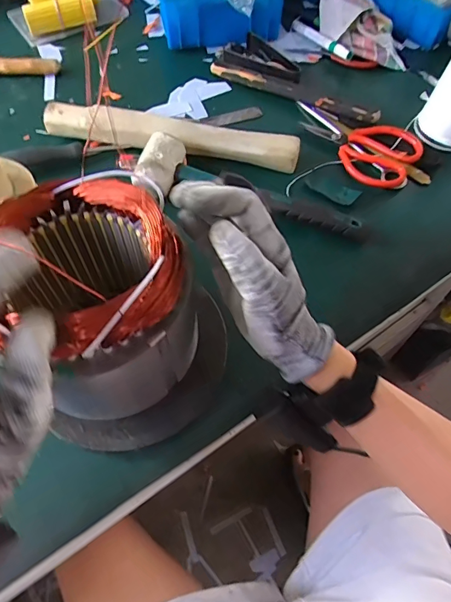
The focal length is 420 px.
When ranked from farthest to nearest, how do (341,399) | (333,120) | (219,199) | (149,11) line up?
1. (149,11)
2. (333,120)
3. (341,399)
4. (219,199)

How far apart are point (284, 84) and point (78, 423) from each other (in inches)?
20.82

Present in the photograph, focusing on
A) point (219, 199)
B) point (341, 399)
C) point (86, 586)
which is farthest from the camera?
point (86, 586)

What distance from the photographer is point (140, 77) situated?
2.127ft

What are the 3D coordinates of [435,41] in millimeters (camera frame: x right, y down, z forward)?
(323, -398, 651)

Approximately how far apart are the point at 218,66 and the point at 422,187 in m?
0.35

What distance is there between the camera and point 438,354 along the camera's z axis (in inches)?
43.96

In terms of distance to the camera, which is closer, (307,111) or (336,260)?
(336,260)

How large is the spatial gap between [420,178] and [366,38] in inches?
10.45

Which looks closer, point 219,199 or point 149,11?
point 219,199

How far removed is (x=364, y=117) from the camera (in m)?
0.58

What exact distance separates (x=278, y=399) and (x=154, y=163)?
12.11 inches

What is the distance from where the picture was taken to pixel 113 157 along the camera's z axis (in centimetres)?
55.5

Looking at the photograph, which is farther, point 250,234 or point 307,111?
point 307,111

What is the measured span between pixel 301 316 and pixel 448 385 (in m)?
1.04

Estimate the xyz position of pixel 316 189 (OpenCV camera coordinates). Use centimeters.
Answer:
(11.4, -14.0, 53.5)

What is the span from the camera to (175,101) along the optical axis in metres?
0.62

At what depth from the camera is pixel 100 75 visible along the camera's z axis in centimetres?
65.0

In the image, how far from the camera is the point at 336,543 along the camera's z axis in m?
0.51

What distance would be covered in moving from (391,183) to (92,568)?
59.6 cm

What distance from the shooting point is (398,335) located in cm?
92.9

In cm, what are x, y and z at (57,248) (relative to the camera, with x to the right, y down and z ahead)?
(-13.3, -4.2, 33.5)

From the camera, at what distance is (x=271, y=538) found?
97.8 centimetres
